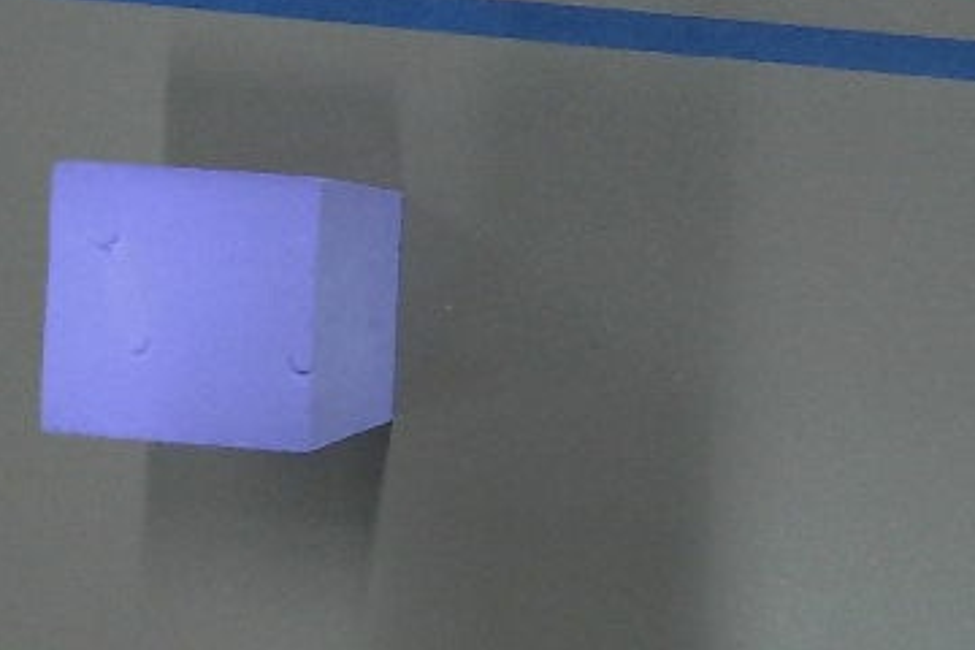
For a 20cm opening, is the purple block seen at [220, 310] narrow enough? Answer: Yes.
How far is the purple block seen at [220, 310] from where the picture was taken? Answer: About 26.8cm.
